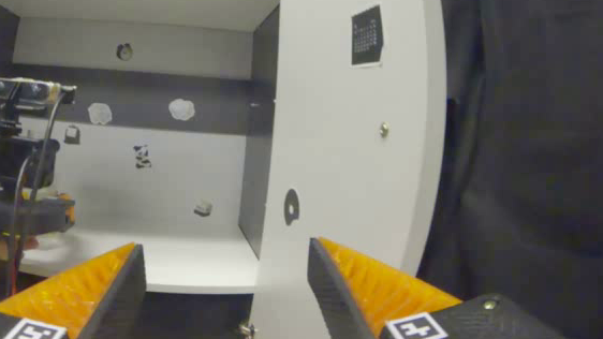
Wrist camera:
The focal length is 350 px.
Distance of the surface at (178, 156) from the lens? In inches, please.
Approximately 24.6 inches.

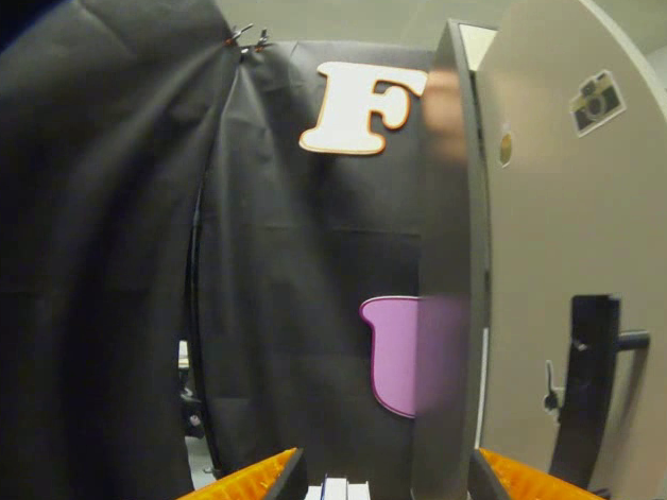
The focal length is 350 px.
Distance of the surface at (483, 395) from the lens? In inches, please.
Approximately 11.1 inches.

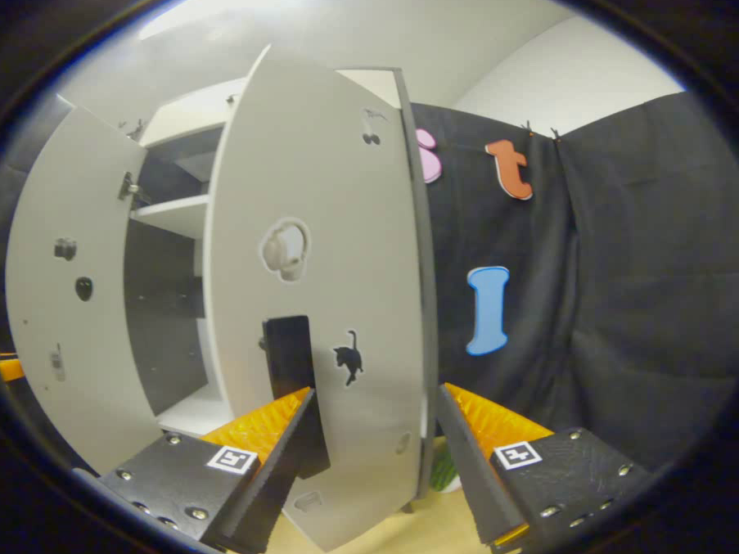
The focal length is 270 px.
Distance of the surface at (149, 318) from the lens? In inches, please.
Approximately 14.2 inches.

